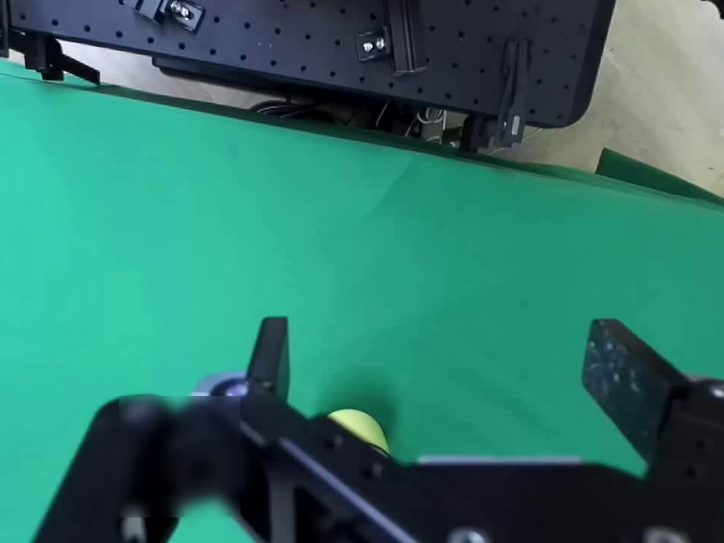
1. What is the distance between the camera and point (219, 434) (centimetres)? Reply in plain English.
Point (219, 434) has a depth from the camera of 10.9 centimetres.
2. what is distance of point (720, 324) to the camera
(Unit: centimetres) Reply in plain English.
Point (720, 324) has a depth from the camera of 66.8 centimetres.
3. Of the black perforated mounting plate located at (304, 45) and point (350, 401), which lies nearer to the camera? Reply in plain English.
Checking the black perforated mounting plate located at (304, 45) against point (350, 401), the one with less depth is the black perforated mounting plate located at (304, 45).
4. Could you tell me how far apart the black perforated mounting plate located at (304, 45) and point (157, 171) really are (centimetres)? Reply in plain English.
As the crow flies, the black perforated mounting plate located at (304, 45) to point (157, 171) is 19.5 centimetres.
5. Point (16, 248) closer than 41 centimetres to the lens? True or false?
False
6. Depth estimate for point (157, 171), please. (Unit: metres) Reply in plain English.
Along the camera's viewing axis, point (157, 171) is 0.560 metres out.
